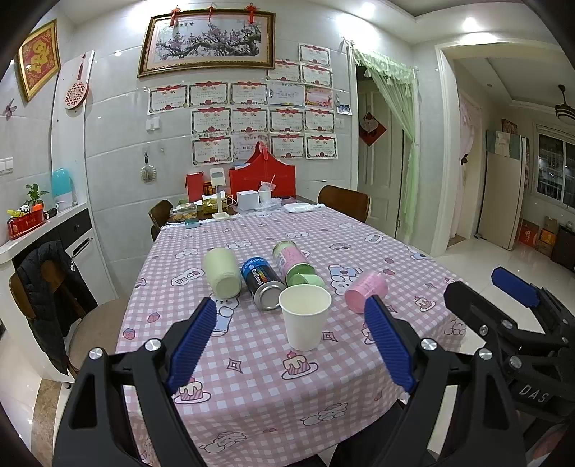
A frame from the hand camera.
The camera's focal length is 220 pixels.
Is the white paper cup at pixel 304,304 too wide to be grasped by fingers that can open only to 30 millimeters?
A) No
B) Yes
B
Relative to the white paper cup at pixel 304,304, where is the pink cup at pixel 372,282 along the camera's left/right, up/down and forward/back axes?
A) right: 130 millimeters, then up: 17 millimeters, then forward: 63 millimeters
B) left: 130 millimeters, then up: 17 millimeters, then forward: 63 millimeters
A
